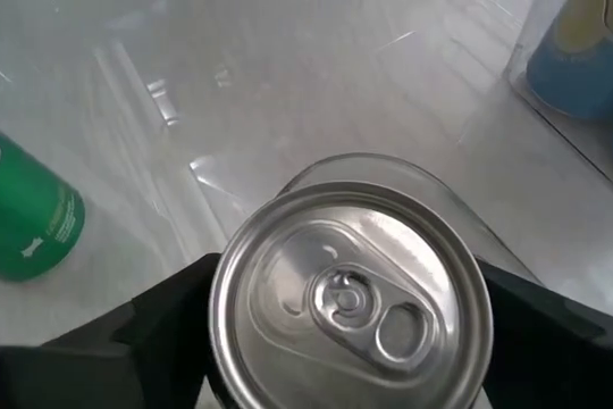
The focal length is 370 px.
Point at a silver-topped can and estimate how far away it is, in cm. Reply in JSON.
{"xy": [350, 323], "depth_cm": 7.8}
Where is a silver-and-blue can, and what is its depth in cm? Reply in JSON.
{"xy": [589, 69], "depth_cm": 19.6}
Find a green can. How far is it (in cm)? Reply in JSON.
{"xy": [7, 208], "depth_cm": 17.2}
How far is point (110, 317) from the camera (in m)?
0.067
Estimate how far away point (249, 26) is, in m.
0.286
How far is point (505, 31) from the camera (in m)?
0.273
